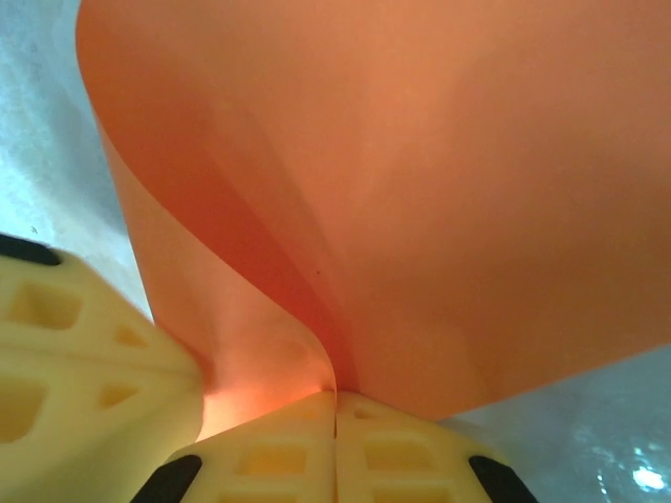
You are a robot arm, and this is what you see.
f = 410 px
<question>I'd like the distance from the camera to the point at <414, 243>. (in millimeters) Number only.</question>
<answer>67</answer>
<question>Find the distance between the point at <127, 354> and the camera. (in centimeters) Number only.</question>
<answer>7.2</answer>
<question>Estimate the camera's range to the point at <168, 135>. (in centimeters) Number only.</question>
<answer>8.8</answer>
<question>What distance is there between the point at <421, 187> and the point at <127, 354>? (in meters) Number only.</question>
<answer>0.058</answer>
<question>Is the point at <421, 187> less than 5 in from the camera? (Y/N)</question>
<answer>Y.</answer>
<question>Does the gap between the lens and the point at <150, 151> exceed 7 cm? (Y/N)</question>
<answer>Y.</answer>
